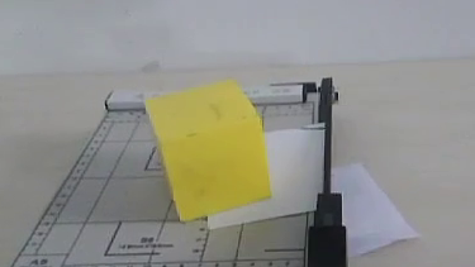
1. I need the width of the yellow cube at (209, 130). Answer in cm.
6.0
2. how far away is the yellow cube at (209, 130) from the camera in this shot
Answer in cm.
36.2
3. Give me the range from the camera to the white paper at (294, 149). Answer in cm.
45.0
